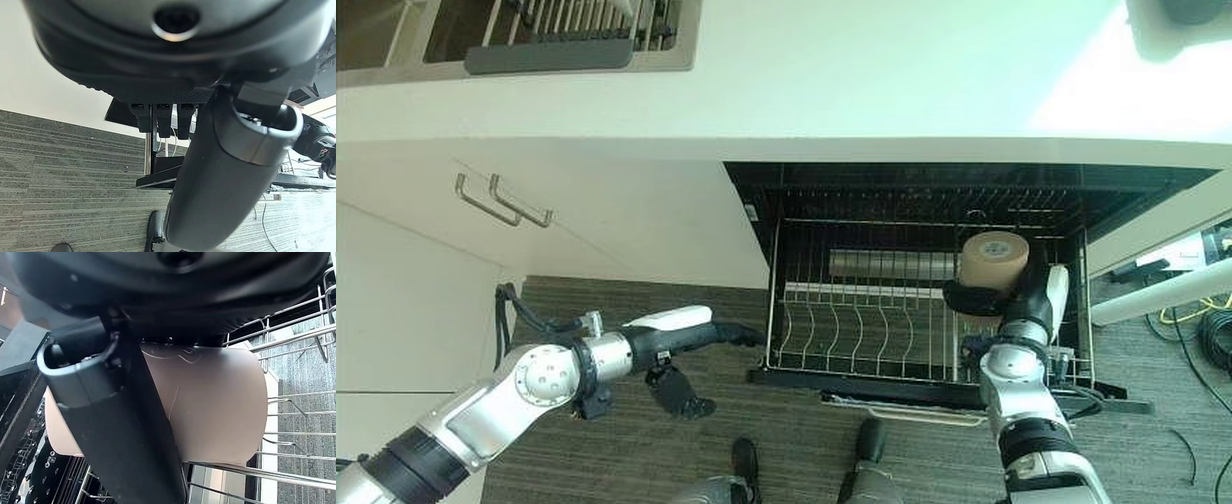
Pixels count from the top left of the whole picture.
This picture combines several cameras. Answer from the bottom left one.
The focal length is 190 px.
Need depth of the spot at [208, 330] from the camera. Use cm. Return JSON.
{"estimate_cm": 7.6}

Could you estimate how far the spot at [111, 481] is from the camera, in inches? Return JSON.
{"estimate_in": 2.9}

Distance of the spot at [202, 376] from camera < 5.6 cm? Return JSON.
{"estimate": false}

